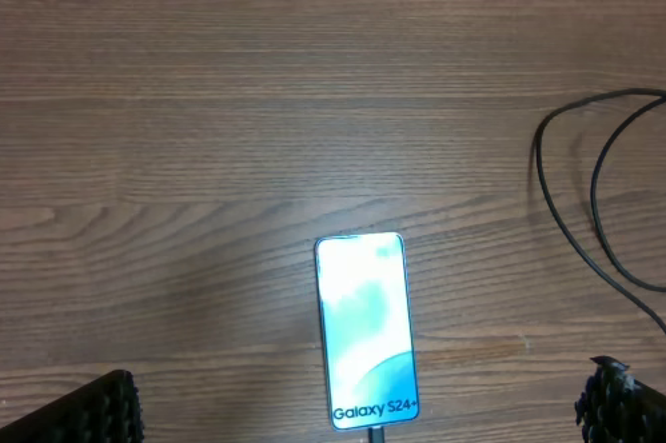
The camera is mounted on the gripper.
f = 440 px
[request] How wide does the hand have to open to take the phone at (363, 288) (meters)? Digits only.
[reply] 0.073
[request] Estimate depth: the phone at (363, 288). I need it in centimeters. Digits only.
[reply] 36.5
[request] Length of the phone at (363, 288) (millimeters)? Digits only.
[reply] 156
